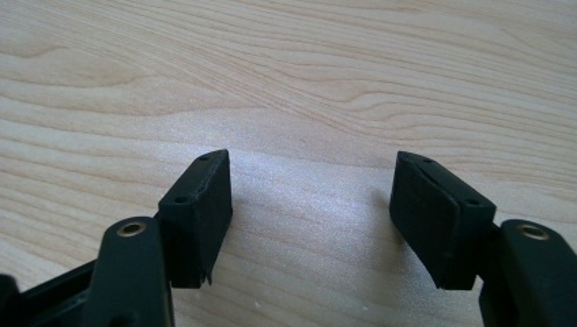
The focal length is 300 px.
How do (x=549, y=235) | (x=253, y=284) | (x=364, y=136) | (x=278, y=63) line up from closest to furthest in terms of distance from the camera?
(x=549, y=235) → (x=253, y=284) → (x=364, y=136) → (x=278, y=63)

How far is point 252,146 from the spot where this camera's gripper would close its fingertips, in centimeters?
2.8

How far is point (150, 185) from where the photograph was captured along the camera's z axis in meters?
0.11

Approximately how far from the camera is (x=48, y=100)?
13.1 cm

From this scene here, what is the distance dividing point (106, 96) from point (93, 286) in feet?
0.35

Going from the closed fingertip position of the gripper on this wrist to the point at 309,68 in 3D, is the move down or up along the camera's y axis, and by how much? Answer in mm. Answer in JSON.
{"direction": "up", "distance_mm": 52}

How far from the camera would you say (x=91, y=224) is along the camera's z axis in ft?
0.34

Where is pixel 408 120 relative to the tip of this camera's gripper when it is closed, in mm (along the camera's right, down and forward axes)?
(43, -25, 14)

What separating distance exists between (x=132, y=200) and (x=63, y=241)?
0.082 feet

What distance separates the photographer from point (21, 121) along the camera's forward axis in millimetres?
125

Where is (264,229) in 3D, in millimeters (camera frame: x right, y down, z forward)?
(-8, 23, 103)

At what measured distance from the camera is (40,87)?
0.13 metres

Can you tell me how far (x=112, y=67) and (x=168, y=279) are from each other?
0.13 metres

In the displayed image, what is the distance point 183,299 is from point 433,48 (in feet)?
0.52

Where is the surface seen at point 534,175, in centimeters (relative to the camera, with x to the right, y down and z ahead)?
(9.6, 0.5, 11.4)

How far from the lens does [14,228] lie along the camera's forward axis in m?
0.10

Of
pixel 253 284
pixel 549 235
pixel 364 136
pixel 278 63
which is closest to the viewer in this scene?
pixel 549 235

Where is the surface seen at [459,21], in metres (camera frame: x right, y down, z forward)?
(0.094, -0.078, 0.160)

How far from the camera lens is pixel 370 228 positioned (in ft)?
0.34

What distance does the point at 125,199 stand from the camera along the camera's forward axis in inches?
4.25

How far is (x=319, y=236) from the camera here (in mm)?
102

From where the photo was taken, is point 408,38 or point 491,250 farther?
point 408,38

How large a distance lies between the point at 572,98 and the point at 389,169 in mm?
97

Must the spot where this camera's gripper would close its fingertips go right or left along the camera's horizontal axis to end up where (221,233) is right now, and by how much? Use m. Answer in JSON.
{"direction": "left", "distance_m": 0.028}

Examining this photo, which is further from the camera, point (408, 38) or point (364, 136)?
point (408, 38)

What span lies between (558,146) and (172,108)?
16.3 centimetres
